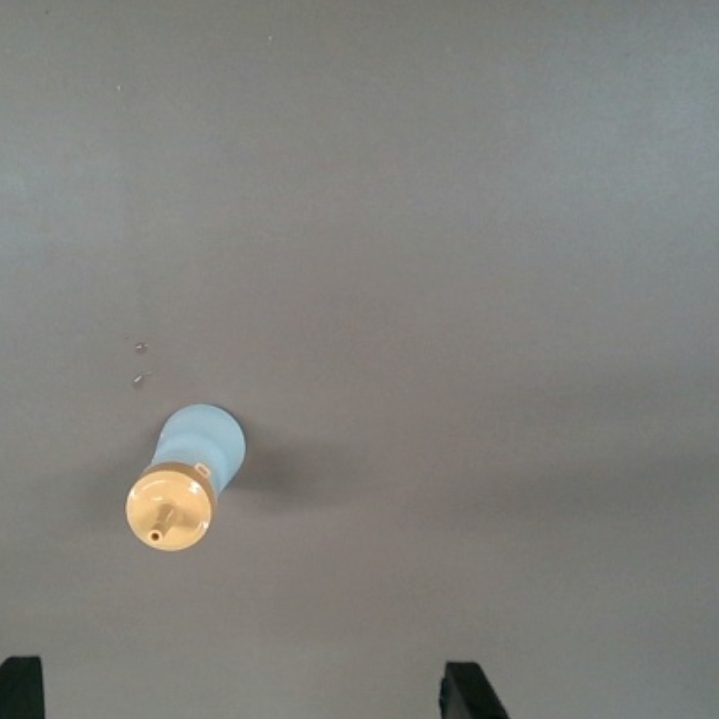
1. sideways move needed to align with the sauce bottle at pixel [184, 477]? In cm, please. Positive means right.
-5.3
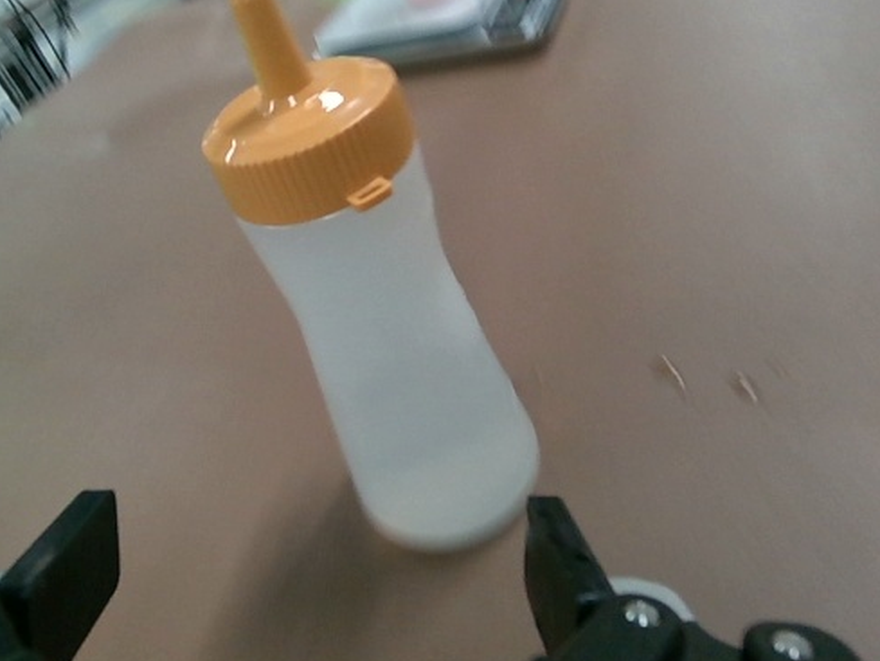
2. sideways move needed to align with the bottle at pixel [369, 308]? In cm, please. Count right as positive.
+1.0
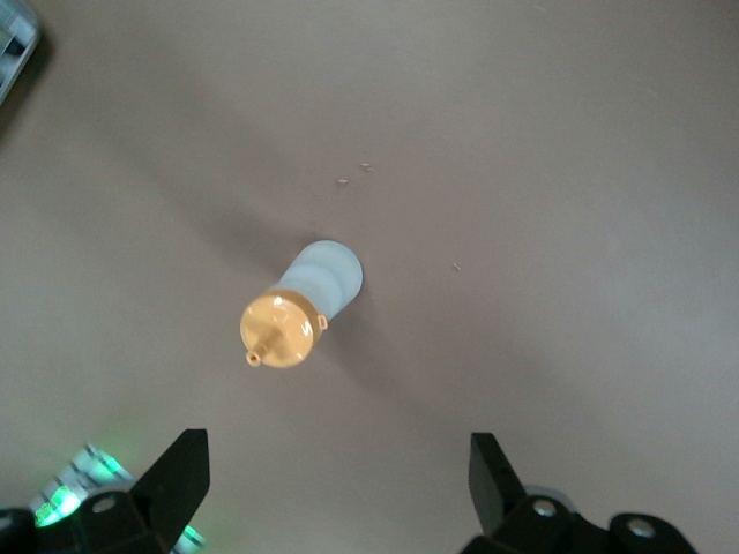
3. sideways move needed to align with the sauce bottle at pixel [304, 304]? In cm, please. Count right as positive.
-3.4
